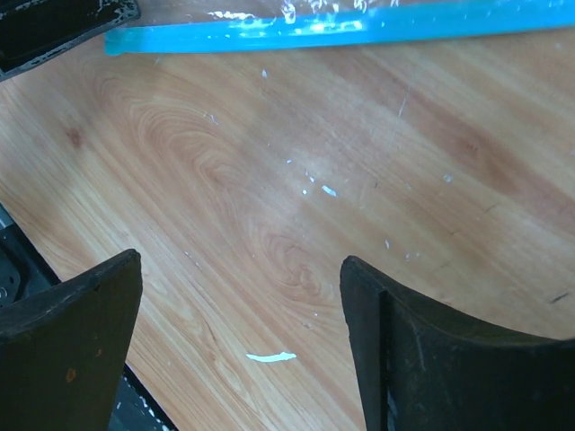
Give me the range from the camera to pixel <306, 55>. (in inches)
Looks like 7.5 in.
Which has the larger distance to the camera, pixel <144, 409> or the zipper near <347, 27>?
That's pixel <144, 409>.
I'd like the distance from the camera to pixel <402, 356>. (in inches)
3.5 in from the camera.
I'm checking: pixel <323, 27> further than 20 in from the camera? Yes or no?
No
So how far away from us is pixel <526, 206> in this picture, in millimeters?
164 mm, roughly.
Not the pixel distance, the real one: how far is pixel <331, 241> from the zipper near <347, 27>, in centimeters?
It comes to 10.3 cm.
